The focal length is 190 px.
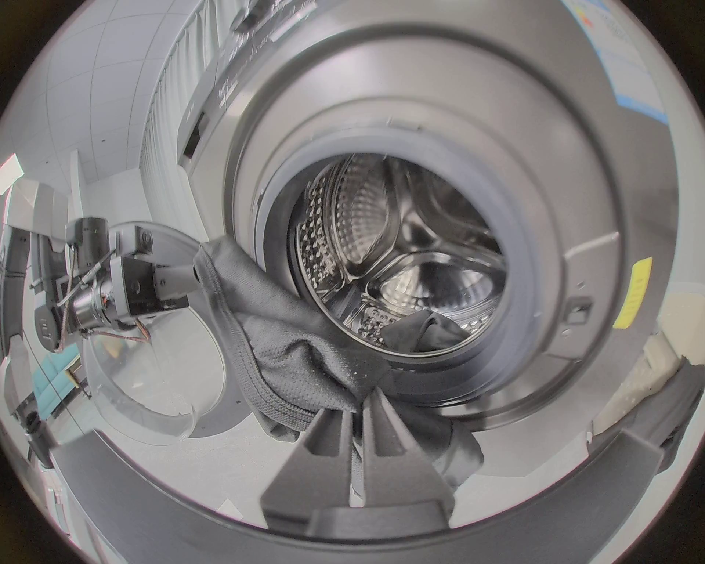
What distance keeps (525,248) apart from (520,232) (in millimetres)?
11

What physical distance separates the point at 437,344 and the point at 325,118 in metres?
0.33

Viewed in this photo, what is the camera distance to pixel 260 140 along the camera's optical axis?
156 millimetres

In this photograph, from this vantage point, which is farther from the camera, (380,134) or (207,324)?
(207,324)

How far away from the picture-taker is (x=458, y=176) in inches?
3.78

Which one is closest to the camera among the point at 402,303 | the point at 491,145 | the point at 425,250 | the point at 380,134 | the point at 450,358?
the point at 491,145

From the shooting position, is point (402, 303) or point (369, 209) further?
point (402, 303)

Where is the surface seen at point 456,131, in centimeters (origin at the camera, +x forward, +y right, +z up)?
(8.6, 6.1, 8.9)

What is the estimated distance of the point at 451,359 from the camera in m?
0.24

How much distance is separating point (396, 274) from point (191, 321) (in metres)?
0.46

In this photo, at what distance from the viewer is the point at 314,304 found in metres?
0.34

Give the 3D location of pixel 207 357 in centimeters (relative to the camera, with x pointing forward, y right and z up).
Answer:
(26.2, -24.6, -12.9)

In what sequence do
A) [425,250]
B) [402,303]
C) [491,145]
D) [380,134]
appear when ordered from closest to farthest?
[491,145], [380,134], [425,250], [402,303]

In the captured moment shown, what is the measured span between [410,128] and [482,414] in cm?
29.9

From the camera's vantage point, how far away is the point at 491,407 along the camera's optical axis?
0.17 m

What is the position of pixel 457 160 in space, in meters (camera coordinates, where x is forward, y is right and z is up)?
(0.092, 0.061, 0.071)

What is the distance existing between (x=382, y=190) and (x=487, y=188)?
367mm

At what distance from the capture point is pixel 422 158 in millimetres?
101

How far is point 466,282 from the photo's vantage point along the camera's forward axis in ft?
1.38

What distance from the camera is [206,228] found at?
0.945 ft

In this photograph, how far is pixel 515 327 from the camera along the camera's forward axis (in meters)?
0.12

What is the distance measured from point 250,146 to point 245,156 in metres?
0.02

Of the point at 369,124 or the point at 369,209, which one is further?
the point at 369,209
